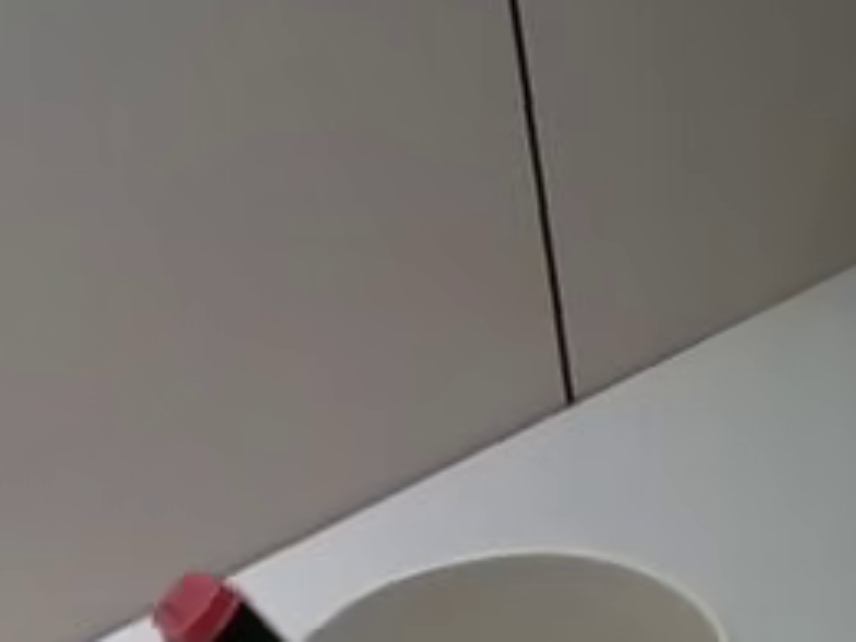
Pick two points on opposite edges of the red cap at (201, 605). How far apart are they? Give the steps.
Real span ≈ 1.3 cm
Opposite edges: (166, 641), (224, 583)
Span in pixels = √((224 - 166)² + (641 - 583)²) = 82 px
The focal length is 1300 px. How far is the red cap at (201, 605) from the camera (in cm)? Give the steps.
Depth = focal length × real span / span in pixels = 1300 × 1.3 / 82 = 20.6 cm
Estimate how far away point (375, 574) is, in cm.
48.3
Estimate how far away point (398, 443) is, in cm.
52.8
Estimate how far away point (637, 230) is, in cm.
56.1
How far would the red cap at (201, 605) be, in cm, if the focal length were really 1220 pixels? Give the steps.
Depth = focal length × real span / span in pixels = 1220 × 1.3 / 82 = 19.3 cm
